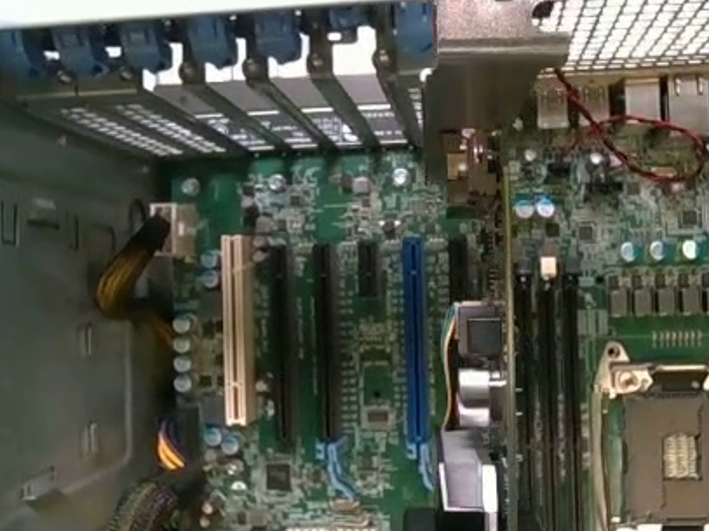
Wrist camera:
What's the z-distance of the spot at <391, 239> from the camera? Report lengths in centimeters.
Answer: 31.9
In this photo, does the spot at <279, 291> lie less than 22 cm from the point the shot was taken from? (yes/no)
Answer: No
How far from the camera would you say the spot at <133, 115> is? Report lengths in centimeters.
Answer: 25.4
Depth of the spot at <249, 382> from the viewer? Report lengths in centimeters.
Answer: 32.0
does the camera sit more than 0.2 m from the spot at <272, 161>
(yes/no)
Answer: Yes
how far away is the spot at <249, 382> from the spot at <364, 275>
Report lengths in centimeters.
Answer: 7.2
